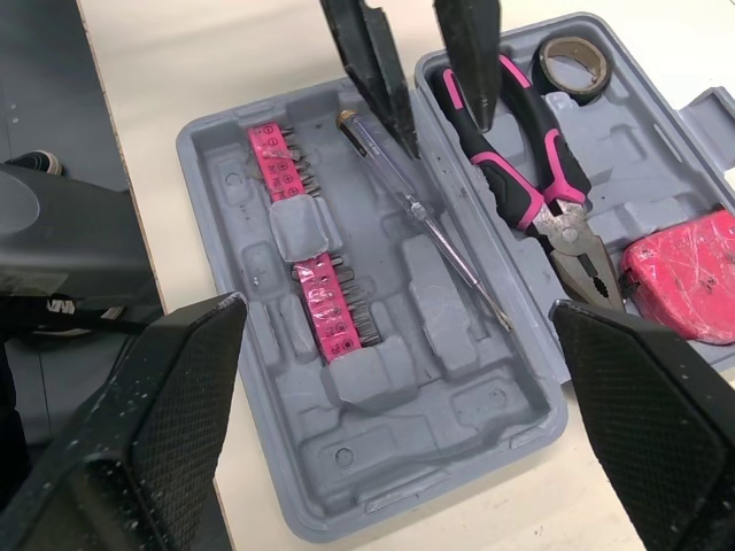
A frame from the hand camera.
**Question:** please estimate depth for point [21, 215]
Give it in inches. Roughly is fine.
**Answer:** 12

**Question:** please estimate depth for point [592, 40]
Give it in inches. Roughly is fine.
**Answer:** 10

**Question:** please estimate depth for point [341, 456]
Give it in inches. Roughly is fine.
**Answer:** 7

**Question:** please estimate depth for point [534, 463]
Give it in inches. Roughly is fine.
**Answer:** 7

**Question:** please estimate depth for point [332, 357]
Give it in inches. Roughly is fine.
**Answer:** 7

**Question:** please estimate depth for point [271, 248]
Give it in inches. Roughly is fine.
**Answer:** 8

